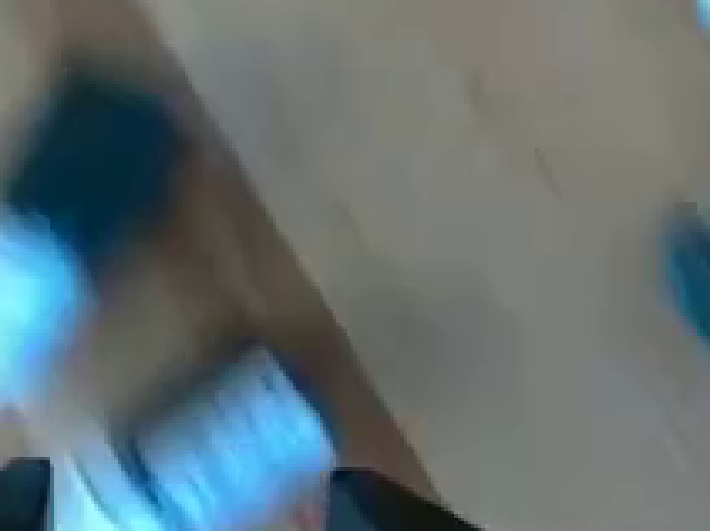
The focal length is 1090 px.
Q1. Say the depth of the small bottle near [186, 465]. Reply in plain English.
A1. The small bottle near [186, 465] sits about 12.7 centimeters away.

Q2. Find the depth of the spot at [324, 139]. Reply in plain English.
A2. Its depth is about 15.0 centimeters.

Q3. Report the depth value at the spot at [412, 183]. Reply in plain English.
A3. Roughly 14.9 centimeters from the viewpoint.

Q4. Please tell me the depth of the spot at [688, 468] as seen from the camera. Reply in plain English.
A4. Close to 14.4 centimeters.

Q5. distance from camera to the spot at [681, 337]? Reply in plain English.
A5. Close to 14.6 centimeters.

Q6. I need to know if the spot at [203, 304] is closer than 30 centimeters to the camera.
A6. yes

